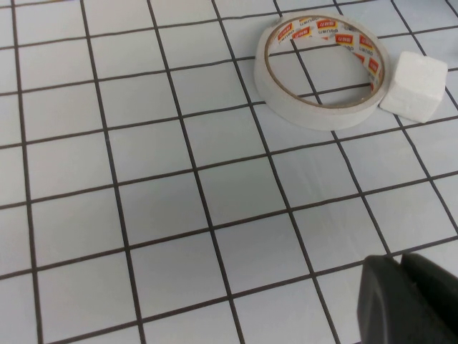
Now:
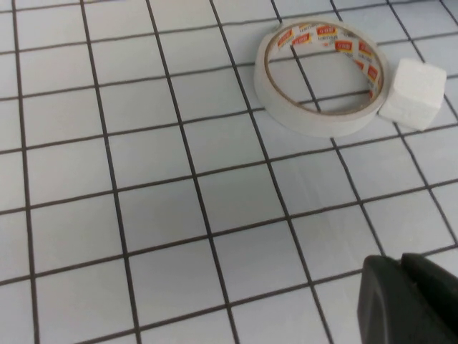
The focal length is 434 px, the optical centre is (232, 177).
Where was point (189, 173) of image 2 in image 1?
[190, 167]
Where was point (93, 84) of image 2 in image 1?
[92, 78]
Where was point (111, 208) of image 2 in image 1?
[112, 202]
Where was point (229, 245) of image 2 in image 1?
[231, 238]
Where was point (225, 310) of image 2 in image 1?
[227, 302]
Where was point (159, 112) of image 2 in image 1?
[159, 106]
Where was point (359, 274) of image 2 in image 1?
[360, 268]
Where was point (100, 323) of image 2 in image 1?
[102, 316]
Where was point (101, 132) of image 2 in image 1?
[101, 127]
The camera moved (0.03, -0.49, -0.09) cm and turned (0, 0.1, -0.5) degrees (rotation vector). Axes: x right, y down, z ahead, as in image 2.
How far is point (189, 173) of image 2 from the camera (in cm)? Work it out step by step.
Match in image 1: (190, 167)
Lens distortion: small
Without the rotation = (190, 167) rotated by (0, -0.1, 0.5) degrees = (189, 167)
Shift in y = 167 - 173 = -6 px, too small to triangulate
Estimated depth ≈ 29.8 cm
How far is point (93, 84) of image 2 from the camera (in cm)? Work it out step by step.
Match in image 1: (92, 78)
Lens distortion: small
Without the rotation = (92, 78) rotated by (0, -0.1, 0.5) degrees = (92, 77)
Shift in y = 77 - 84 = -7 px, too small to triangulate
Estimated depth ≈ 32.8 cm
